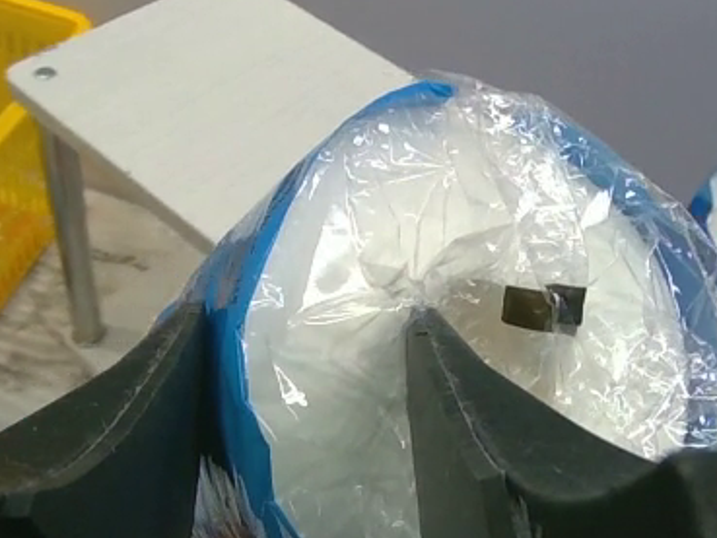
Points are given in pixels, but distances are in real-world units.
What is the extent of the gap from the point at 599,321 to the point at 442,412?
86mm

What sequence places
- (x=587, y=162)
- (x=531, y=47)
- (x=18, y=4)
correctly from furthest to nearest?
(x=18, y=4), (x=531, y=47), (x=587, y=162)

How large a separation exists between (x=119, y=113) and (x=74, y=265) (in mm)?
187

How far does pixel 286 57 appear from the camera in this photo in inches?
19.74

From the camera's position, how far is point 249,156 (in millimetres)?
436

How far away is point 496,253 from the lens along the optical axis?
0.522ft

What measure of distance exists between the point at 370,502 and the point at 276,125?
1.137 ft

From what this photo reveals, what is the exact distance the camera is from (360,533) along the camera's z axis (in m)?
0.139

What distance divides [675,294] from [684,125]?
49.7 cm

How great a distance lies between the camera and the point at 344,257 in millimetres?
146

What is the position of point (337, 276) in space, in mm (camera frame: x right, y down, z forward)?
(-4, 1, 143)

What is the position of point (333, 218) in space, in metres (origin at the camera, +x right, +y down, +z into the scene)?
(-0.005, -0.010, 0.148)

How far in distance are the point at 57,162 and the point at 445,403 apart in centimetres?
46.6

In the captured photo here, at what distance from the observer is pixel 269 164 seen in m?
0.435

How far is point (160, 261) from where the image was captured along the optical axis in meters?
0.734

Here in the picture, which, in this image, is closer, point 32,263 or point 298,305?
point 298,305

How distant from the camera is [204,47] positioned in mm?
496

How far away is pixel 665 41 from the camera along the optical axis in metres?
0.568

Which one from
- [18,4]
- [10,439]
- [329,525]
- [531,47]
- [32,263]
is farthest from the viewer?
[32,263]

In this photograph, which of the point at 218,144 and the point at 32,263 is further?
the point at 32,263

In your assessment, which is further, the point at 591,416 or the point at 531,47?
the point at 531,47

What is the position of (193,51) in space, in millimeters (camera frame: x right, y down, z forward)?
(-109, -143, 490)

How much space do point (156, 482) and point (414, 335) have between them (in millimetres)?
48
